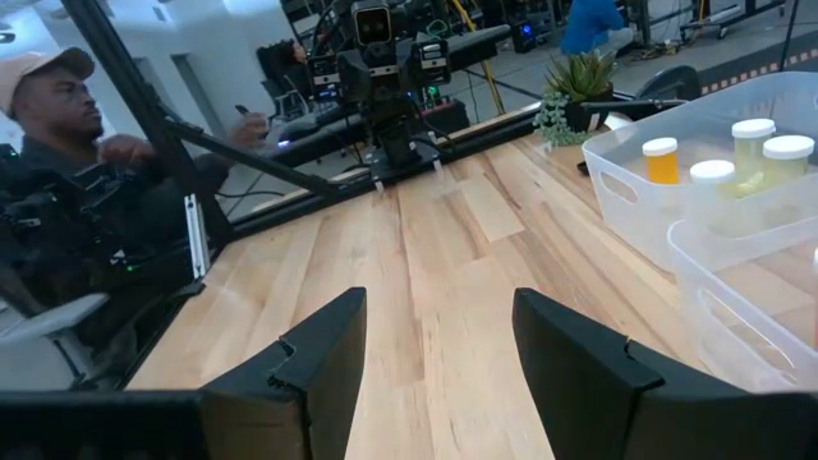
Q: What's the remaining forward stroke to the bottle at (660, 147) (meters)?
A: About 0.268 m, forward only.
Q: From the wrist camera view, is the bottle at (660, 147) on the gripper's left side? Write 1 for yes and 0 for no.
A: 0
